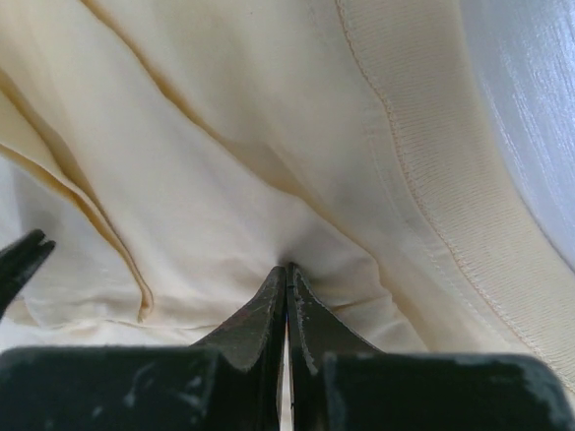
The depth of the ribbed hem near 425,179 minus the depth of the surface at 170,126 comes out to -26 millimeters.
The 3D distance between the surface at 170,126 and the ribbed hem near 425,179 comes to 86 millimeters.
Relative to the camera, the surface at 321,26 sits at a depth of 98 millimeters.
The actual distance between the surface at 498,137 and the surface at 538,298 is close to 53 millimeters.
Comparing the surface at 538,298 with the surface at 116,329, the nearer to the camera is the surface at 538,298.
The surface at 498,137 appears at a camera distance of 94 millimeters.
